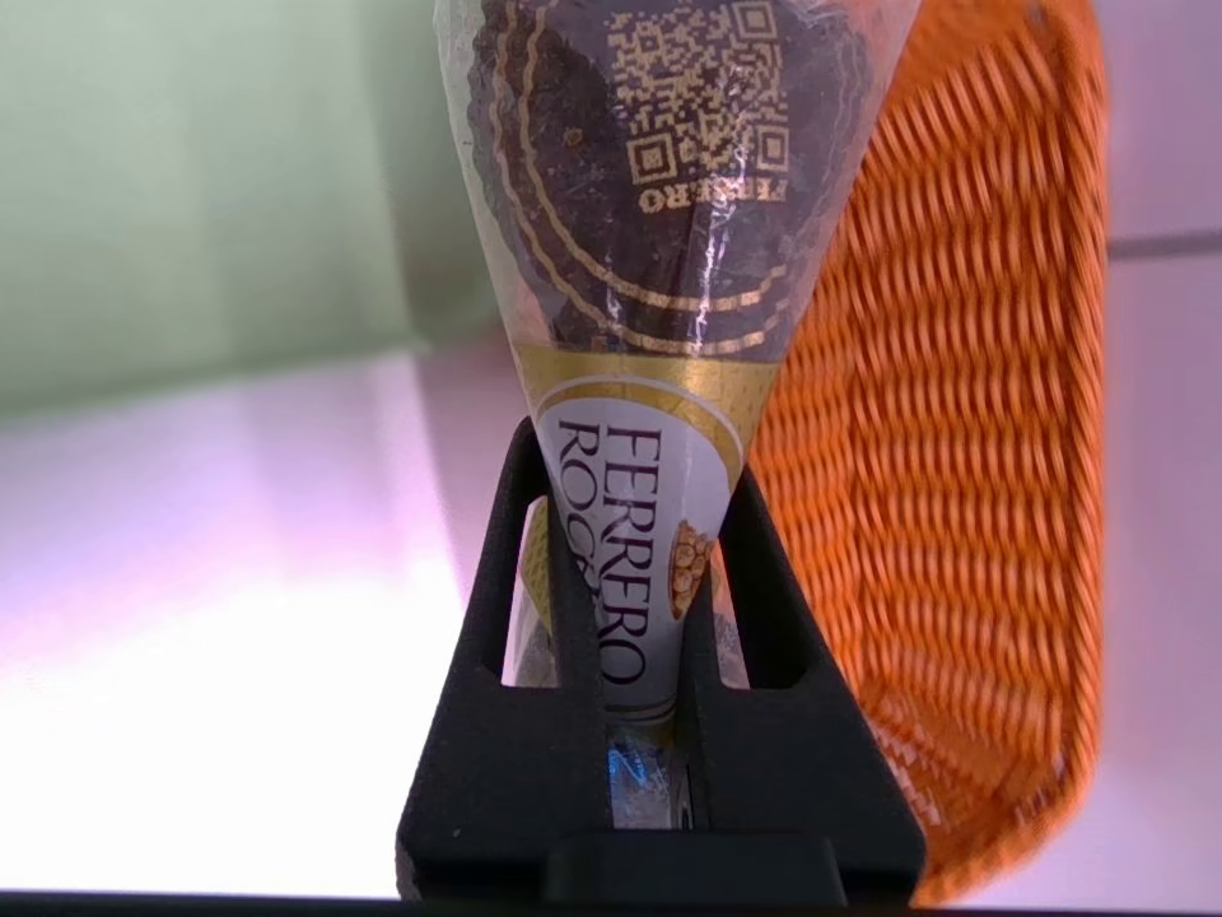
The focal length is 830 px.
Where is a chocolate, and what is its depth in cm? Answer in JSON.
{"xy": [666, 110], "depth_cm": 6.9}
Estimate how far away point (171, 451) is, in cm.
24.1
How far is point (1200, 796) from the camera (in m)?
0.296
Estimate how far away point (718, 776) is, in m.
0.069
